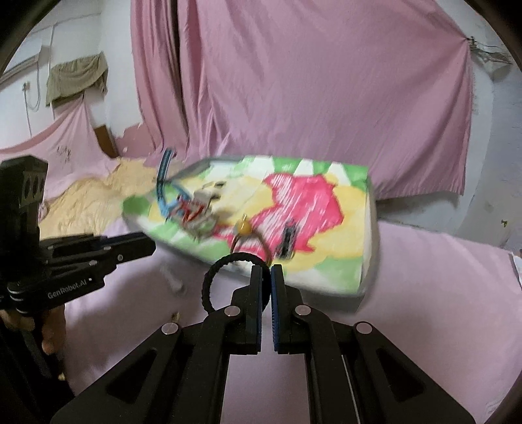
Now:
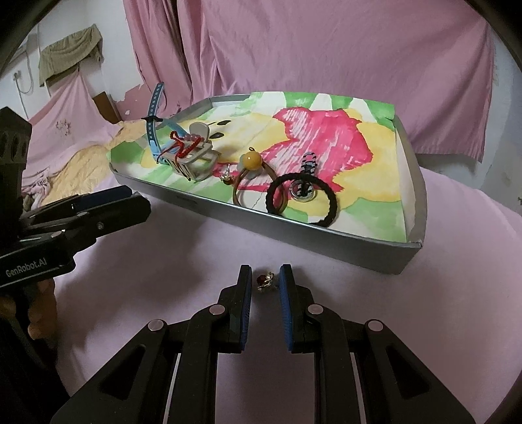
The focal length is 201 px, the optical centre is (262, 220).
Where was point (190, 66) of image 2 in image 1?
[187, 111]
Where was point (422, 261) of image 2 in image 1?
[378, 302]
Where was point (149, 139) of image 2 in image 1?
[158, 197]
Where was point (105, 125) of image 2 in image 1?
[103, 158]
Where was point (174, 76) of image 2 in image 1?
[172, 120]
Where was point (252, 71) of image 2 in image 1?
[245, 123]
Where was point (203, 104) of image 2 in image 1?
[202, 163]
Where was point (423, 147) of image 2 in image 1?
[405, 190]
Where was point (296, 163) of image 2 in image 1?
[279, 228]
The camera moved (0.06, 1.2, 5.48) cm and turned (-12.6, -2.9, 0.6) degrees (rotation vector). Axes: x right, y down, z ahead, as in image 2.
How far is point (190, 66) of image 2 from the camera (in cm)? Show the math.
In image 1: (187, 111)
Lens distortion: too large to triangulate
Estimated depth: about 80.1 cm
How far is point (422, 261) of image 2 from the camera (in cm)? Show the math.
In image 1: (378, 302)
Lens distortion: too large to triangulate
Estimated depth: about 11.5 cm
